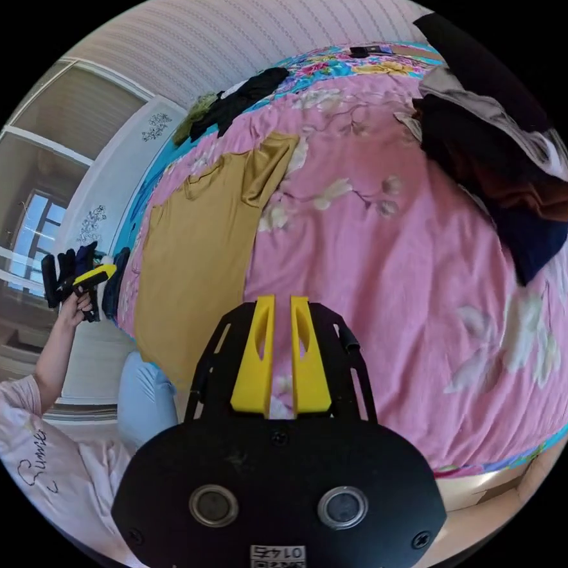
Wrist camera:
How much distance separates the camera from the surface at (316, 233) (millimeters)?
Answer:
About 195 millimeters.
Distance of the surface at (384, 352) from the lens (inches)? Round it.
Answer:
About 5 inches.
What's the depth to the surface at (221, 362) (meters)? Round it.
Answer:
About 0.07 meters.
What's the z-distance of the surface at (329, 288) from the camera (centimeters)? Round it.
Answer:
About 17 centimeters.
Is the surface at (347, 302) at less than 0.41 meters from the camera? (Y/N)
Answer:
Y.
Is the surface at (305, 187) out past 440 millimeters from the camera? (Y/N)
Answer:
N.
